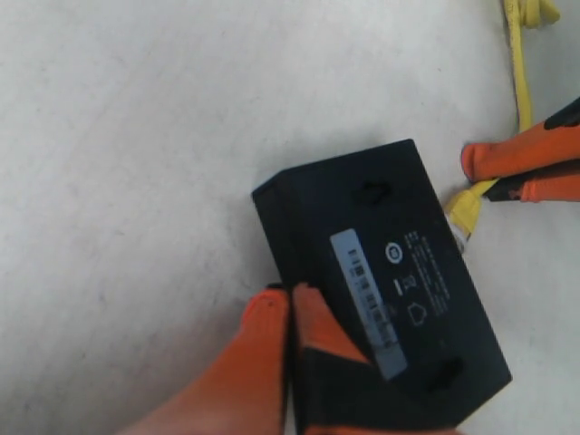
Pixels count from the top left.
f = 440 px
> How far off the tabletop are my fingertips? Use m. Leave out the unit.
0.016
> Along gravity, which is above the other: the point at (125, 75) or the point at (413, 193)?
point at (413, 193)
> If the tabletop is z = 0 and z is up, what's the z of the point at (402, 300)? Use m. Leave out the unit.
0.027
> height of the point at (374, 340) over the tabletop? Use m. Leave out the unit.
0.026
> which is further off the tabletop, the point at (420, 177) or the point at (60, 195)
point at (420, 177)
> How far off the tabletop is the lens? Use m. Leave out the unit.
0.124
